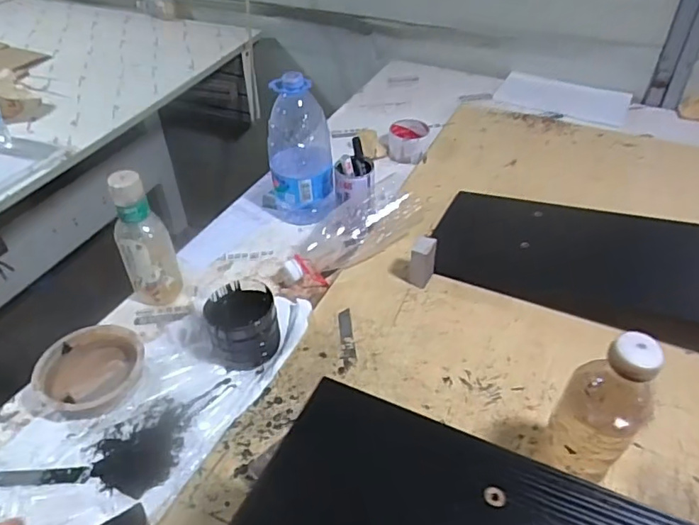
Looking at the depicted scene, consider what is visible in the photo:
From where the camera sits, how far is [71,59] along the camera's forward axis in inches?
61.95

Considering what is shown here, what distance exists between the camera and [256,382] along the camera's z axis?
27.28 inches

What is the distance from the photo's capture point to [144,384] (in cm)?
70.3

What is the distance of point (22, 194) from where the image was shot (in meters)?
1.06

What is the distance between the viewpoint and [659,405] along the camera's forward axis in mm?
670

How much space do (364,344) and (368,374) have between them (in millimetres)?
57

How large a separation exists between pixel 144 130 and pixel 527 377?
70.00 inches

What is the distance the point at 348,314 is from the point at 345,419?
22.4cm

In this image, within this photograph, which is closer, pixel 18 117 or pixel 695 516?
pixel 695 516

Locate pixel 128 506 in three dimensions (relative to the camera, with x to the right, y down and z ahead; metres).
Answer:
(-0.233, 0.257, 0.571)

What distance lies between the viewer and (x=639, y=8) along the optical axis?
4.331 ft

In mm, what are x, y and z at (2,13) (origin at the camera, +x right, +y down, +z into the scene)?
(-1221, -874, 1909)

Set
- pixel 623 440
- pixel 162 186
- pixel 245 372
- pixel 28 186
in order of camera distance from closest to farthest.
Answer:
pixel 623 440 < pixel 245 372 < pixel 28 186 < pixel 162 186

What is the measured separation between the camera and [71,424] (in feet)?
2.17

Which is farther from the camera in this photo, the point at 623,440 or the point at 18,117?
the point at 18,117

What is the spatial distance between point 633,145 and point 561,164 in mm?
208

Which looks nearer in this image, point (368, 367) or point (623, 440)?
point (623, 440)

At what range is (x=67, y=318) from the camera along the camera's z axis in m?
2.02

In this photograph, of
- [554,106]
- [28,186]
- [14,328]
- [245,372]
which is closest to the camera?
[245,372]

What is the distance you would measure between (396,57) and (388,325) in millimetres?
1128

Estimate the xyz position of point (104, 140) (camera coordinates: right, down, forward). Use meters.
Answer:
(-0.560, -0.280, 1.240)

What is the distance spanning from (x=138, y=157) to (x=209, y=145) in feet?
0.89

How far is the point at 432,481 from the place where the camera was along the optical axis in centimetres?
54.4
